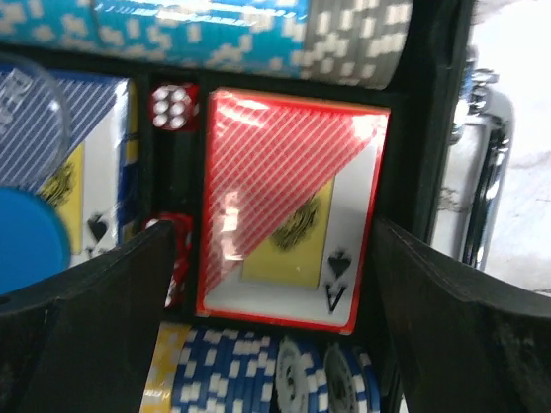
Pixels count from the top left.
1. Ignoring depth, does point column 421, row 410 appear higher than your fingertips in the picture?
No.
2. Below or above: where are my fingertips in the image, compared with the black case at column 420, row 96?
Below.
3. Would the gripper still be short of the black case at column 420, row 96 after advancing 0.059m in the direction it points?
No.
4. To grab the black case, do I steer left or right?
Right.
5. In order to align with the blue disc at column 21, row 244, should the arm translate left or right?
Left.
